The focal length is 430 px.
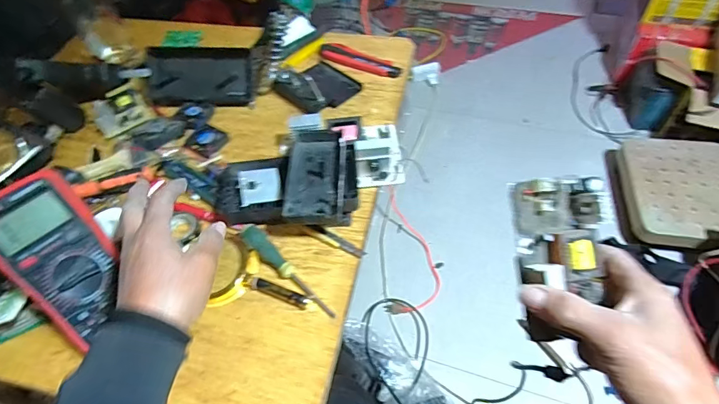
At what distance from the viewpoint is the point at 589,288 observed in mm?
340

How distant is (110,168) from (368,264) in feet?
2.15

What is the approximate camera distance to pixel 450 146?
4.223ft

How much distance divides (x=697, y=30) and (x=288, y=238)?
4.402 feet

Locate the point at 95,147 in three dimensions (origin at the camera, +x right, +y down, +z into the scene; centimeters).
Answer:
(-40.0, -8.2, 64.9)

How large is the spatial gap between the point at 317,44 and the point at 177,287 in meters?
0.54

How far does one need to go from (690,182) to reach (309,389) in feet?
3.66

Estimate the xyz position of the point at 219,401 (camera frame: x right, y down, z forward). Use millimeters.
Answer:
(-139, 199, 430)

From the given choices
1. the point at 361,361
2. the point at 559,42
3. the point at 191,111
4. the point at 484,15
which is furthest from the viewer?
the point at 484,15

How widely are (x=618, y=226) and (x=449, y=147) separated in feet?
1.59

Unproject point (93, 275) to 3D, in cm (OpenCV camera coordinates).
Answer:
(-27.4, 7.5, 44.2)

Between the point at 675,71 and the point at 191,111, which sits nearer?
the point at 191,111

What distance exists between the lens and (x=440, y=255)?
1.10m

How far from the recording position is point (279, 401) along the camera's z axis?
1.401 feet

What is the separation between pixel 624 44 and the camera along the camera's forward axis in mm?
1469

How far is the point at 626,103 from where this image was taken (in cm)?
138.8

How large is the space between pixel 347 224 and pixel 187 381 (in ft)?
0.81

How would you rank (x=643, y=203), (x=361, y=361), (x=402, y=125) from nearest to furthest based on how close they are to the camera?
(x=361, y=361) → (x=643, y=203) → (x=402, y=125)

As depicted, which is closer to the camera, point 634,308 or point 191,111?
point 634,308

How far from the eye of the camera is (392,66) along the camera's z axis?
0.70m

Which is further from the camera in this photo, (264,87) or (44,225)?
(264,87)

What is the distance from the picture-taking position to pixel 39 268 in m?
0.42

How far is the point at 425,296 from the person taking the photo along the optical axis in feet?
3.45
